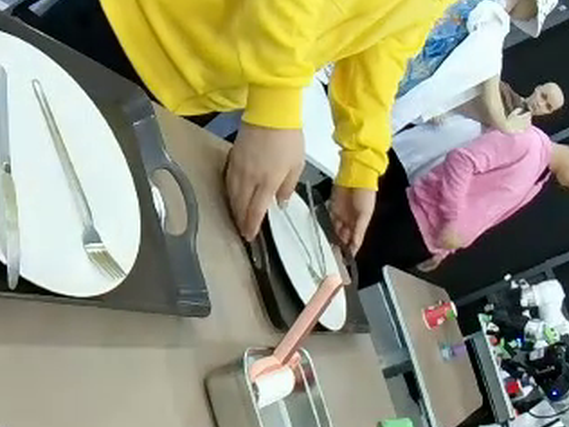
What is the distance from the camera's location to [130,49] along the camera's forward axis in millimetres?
836

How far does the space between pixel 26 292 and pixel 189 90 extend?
1.589 feet

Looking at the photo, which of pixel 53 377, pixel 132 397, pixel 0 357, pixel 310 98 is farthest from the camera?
pixel 310 98

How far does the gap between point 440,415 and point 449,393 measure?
0.24 m

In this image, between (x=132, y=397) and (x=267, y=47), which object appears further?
(x=267, y=47)

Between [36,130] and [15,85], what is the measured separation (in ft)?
0.16

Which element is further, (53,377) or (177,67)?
(177,67)

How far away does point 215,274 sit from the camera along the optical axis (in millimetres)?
770

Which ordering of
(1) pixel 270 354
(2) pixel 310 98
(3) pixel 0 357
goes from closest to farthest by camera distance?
(3) pixel 0 357, (1) pixel 270 354, (2) pixel 310 98

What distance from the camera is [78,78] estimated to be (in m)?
0.66

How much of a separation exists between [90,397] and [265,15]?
44.7cm

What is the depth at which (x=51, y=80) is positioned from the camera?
593 mm

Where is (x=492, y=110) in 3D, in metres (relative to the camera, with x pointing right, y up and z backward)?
(0.740, 0.364, -2.226)

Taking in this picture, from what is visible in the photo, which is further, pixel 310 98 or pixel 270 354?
pixel 310 98

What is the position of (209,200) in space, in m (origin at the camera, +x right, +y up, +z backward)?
(-0.096, 0.017, -0.842)

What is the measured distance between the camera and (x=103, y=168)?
611mm

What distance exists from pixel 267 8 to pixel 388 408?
78.0 cm

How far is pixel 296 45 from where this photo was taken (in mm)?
720

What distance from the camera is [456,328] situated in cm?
284.8

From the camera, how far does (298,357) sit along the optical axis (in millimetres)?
760

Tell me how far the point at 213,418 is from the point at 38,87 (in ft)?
1.21

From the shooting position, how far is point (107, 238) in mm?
568

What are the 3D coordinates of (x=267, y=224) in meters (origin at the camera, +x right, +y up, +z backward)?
(-0.025, -0.016, -0.971)
